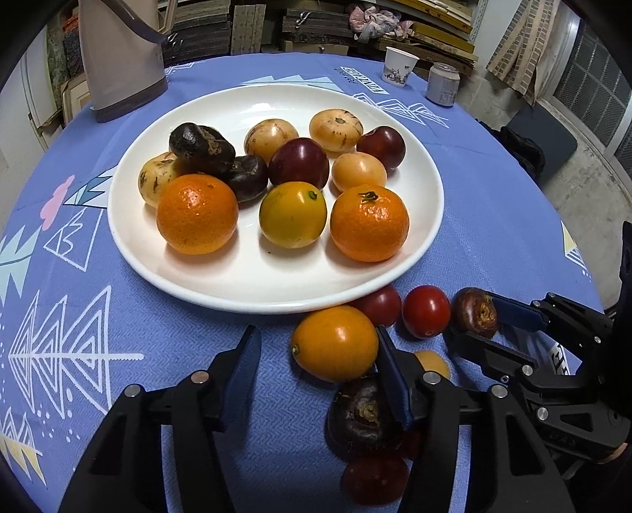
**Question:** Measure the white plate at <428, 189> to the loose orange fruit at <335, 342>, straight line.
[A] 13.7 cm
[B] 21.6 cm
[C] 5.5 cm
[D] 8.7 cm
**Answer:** A

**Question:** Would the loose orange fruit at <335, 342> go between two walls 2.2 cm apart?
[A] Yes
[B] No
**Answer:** B

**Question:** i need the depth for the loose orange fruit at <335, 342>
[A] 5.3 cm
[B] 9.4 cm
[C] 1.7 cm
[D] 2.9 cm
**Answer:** B

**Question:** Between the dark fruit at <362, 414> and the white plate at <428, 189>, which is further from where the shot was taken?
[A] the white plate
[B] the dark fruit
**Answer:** A

